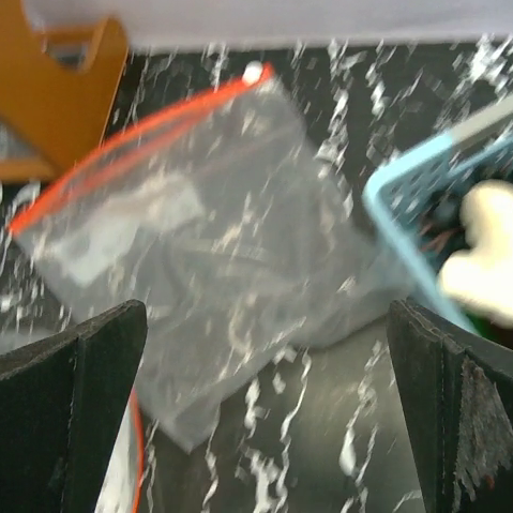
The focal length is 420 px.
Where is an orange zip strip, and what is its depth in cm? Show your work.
Position in the image: (197, 106)
Edge pixels: (8, 225), (236, 78)
Size in pixels = √((236 − 8)² + (225 − 78)²) = 271 px
Physical size ≈ 25.3 cm
Depth = focal length × physical size ÷ size in pixels = 420 × 25.3 ÷ 271 = 39.2 cm
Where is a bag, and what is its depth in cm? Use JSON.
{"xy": [207, 215], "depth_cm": 35.8}
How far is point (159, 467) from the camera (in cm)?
28.8
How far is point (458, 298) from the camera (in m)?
0.21
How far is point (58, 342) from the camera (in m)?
0.10
